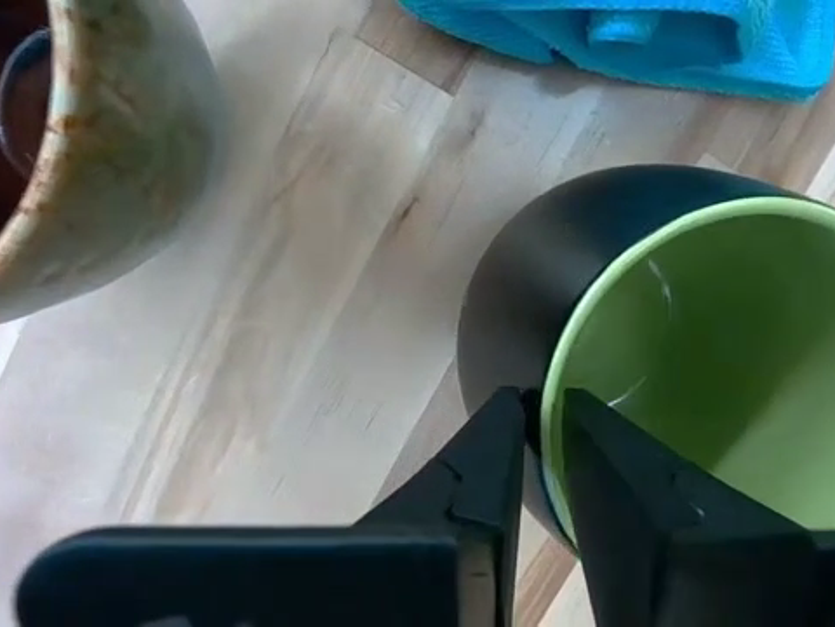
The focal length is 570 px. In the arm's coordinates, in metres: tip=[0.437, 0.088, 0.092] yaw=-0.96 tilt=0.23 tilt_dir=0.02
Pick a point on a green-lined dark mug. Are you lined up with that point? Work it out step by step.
Green-lined dark mug: at (682, 289)
Going straight down, the gripper lands at: (492, 324)
Gap right in the image ≈ 0.061 m
Gap up in the image ≈ 0.016 m
Image right, in the arm's axes = (cos(yaw), sin(yaw)) = (cos(-0.96), sin(-0.96)) = (0.574, -0.819)
Image up, in the arm's axes = (-sin(yaw), cos(yaw)) = (0.819, 0.574)
Move = gap right × image right + gap up × image up = 0.061 × (0.574, -0.819) + 0.016 × (0.819, 0.574) = (0.048, -0.041) m
Goal = tip + move = (0.437, 0.088) + (0.048, -0.041) = (0.485, 0.047) m
Distance to move = √(0.048² + (-0.041)²) = 0.063 m
Lined up (within 0.02 m)? 0.063 ≥ 0.02, so no
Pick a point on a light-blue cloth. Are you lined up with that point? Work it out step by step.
Light-blue cloth: at (729, 46)
Going straight down, the gripper lands at: (492, 324)
Gap right in the image ≈ 0.070 m
Gap up in the image ≈ 0.091 m
Image right, in the arm's axes = (cos(yaw), sin(yaw)) = (cos(-0.96), sin(-0.96)) = (0.574, -0.819)
Image up, in the arm's axes = (-sin(yaw), cos(yaw)) = (0.819, 0.574)
Move = gap right × image right + gap up × image up = 0.070 × (0.574, -0.819) + 0.091 × (0.819, 0.574) = (0.115, -0.005) m
Goal = tip + move = (0.437, 0.088) + (0.115, -0.005) = (0.552, 0.083) m
Distance to move = √(0.115² + (-0.005)²) = 0.115 m
Lined up (within 0.02 m)? 0.115 ≥ 0.02, so no
